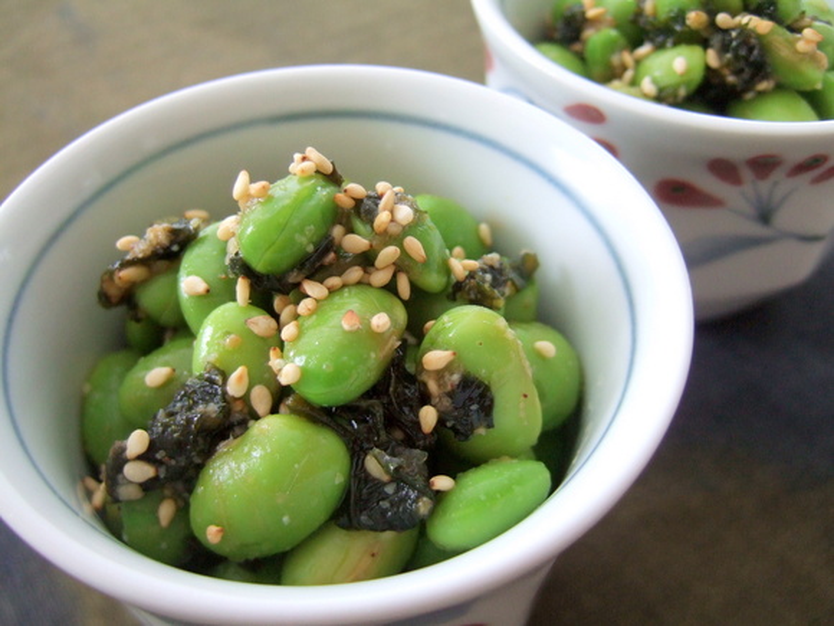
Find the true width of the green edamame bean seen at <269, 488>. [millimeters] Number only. 11
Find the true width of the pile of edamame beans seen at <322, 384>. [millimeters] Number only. 49
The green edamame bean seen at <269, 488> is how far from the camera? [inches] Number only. 4
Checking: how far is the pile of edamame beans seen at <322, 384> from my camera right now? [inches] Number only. 4
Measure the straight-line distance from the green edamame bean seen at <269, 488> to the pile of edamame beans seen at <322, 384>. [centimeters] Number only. 1
